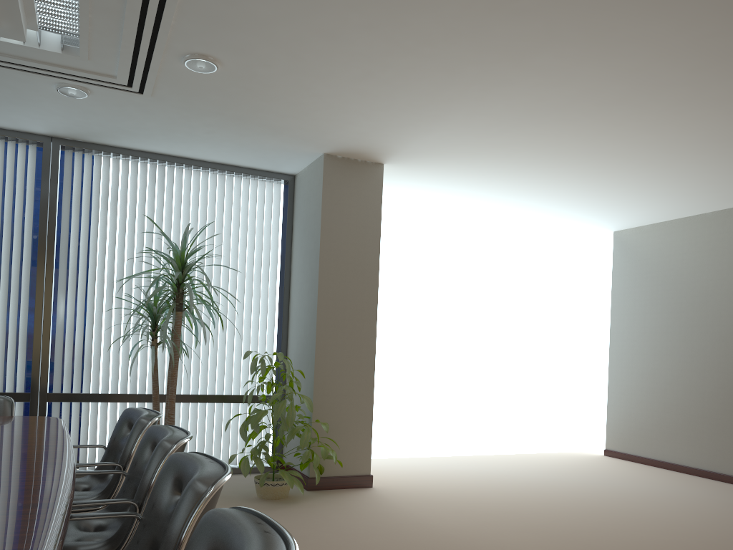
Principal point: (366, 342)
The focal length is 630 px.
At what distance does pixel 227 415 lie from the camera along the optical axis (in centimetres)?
631

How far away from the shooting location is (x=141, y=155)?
5.86 meters

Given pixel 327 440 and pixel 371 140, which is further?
pixel 327 440

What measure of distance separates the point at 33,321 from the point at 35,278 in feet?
1.26

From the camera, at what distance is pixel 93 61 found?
13.2ft

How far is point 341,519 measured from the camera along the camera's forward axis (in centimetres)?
474

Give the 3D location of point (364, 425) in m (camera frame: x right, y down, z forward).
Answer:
(-0.02, 0.77, 5.88)

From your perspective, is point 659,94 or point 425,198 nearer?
point 659,94

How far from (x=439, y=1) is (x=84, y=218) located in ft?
13.0

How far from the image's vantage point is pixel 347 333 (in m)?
5.81

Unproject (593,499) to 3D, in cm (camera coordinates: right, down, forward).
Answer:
(209, 145, 580)

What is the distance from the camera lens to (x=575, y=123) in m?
4.73

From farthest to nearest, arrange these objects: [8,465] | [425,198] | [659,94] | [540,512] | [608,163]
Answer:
[425,198] > [608,163] > [540,512] > [659,94] > [8,465]

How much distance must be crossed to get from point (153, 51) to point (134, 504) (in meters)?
2.75

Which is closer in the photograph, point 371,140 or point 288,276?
point 371,140

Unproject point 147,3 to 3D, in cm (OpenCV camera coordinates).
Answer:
(-115, -177, 330)

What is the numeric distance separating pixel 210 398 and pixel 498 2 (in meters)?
4.34

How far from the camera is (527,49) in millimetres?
3622

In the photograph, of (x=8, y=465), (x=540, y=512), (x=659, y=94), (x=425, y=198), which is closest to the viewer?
(x=8, y=465)

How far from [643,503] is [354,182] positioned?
155 inches

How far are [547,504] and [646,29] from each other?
3766 mm

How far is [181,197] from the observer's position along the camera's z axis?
6099mm

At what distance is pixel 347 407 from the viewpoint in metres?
5.81
